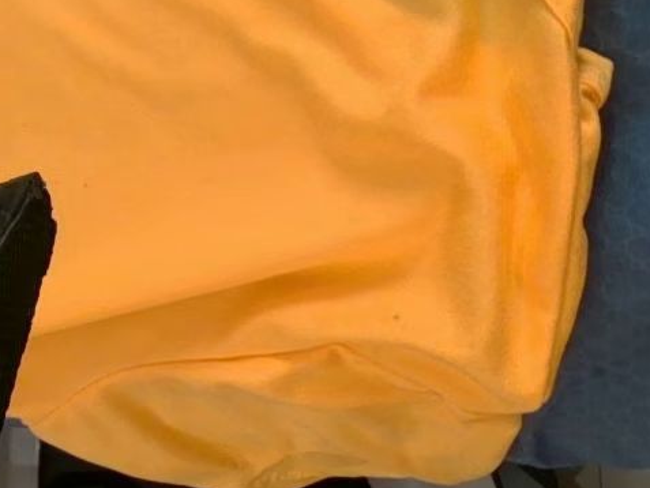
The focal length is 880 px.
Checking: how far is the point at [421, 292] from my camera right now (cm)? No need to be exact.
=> Depth: 24 centimetres.
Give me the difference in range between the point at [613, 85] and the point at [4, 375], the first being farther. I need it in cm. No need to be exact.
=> Roughly 12 centimetres.
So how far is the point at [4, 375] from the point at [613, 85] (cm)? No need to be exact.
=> About 17 centimetres apart.
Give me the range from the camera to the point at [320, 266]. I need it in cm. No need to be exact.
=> The camera is 26 centimetres from the point at [320, 266].
